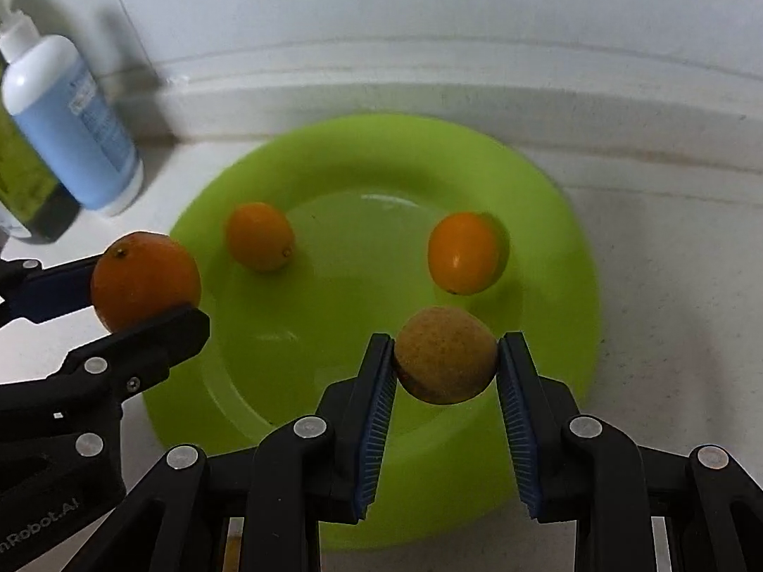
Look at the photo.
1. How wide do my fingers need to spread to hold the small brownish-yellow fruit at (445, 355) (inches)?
Roughly 1.0 inches.
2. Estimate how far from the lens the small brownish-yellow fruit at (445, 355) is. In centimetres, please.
Roughly 10.2 centimetres.
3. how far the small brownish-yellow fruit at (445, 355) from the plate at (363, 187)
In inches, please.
Roughly 5.8 inches.
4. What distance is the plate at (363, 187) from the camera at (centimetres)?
Roughly 23.2 centimetres.
